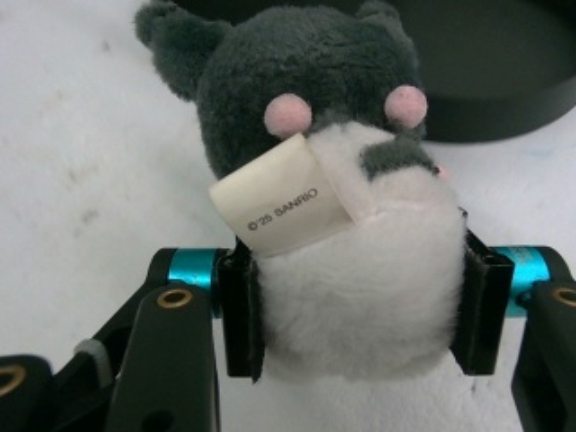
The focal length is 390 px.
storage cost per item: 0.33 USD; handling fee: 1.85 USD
Depth of the grey-and-white plush toy at (348, 180) from the viewer? Answer in inches.
2.9 inches
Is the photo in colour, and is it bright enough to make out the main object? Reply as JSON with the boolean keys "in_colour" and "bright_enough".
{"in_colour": true, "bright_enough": true}
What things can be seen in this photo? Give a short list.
Plush toy with a tag, gripper jaws, dark round object, white surface
I'd like to know the distance between point (447, 148) and point (423, 189). Answer in inches.
4.8 inches
which of point (564, 314) and point (533, 179) does the camera see from farther away
point (533, 179)
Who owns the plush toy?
Can't tell from the photo
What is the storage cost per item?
0.33 USD
